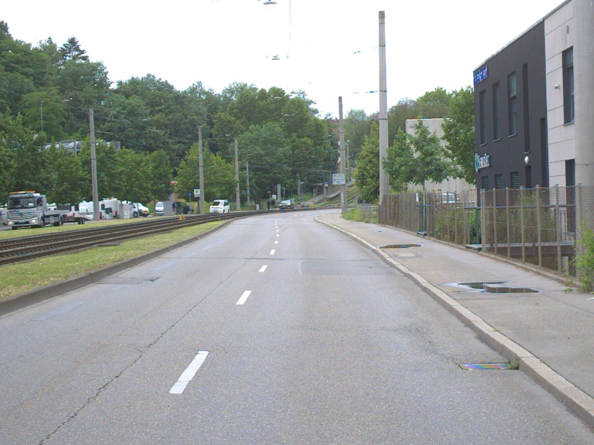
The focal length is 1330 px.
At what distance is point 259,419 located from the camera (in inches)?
373

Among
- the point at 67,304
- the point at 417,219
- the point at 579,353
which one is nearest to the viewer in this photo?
the point at 579,353

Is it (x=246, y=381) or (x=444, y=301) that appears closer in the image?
(x=246, y=381)

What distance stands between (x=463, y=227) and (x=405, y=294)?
21.5 metres

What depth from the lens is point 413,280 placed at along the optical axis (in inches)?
1003

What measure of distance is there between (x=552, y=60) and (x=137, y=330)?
32071 mm

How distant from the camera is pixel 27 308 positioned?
60.1 ft

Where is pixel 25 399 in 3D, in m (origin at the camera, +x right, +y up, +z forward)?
(-2.11, -1.37, 10.38)

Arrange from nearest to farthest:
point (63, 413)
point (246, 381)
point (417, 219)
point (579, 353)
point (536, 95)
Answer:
1. point (63, 413)
2. point (246, 381)
3. point (579, 353)
4. point (536, 95)
5. point (417, 219)

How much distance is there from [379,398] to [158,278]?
16026 millimetres

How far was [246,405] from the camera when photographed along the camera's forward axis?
1007cm

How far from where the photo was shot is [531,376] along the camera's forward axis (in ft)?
39.6

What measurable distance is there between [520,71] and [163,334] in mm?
39172

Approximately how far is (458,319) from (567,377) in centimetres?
635

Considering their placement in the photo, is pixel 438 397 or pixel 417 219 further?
pixel 417 219

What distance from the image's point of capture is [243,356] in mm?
13299

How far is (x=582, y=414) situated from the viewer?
9855 mm

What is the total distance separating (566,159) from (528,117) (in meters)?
9.42

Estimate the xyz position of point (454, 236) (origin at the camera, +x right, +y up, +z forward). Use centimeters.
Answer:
(507, -44, 4273)

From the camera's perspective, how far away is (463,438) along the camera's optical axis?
8843mm

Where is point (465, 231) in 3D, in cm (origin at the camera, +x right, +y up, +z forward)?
(542, -29, 4285)

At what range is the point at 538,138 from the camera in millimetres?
49146

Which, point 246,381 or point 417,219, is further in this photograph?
point 417,219
